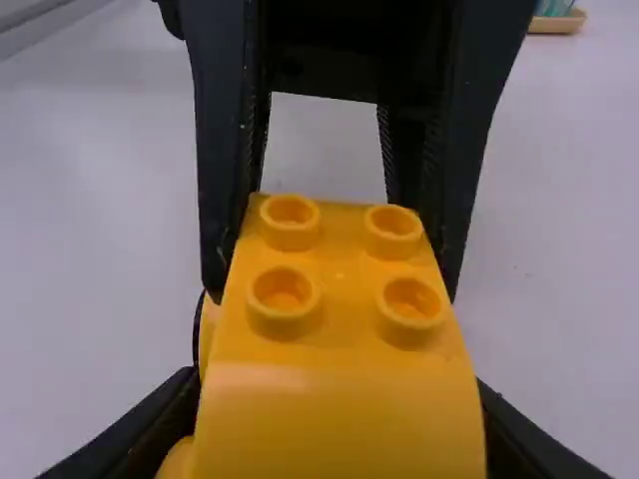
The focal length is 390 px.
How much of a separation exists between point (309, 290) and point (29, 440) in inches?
3.68

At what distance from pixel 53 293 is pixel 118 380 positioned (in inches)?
1.86

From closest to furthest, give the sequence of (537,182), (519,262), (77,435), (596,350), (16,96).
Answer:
(77,435), (596,350), (519,262), (537,182), (16,96)

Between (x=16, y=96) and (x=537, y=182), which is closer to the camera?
(x=537, y=182)

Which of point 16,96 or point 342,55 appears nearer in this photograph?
point 342,55

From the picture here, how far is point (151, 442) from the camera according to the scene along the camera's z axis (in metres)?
0.060

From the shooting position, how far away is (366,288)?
66mm

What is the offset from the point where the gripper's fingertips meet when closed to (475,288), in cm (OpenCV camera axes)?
(5.5, -1.9, 4.5)

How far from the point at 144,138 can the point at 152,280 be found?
0.112 m

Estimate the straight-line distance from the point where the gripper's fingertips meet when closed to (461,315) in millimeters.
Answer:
59

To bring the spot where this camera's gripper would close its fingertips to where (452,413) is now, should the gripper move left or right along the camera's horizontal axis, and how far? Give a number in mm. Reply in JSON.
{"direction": "right", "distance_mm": 16}

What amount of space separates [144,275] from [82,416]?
0.168ft

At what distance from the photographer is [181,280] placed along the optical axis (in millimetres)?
141

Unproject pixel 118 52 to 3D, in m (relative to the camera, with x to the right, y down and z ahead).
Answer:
(-0.169, -0.160, 0.324)

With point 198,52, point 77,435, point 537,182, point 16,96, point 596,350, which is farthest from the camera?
point 16,96

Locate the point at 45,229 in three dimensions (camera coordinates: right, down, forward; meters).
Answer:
(-0.114, -0.006, 0.160)

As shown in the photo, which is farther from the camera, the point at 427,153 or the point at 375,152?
the point at 375,152

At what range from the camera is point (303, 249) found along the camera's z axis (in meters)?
0.073

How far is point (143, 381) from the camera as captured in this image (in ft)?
0.368

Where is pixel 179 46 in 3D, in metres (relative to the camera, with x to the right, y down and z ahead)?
(-0.123, -0.172, 0.338)

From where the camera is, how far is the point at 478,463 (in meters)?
0.054

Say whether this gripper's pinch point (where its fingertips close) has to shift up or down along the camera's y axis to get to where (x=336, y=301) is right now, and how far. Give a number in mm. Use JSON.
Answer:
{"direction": "up", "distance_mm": 26}

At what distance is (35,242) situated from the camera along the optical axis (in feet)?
0.504

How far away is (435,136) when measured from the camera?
7.7 cm

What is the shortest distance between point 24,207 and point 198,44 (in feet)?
0.493

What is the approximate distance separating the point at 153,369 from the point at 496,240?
13.4 cm

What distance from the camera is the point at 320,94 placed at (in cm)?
12.8
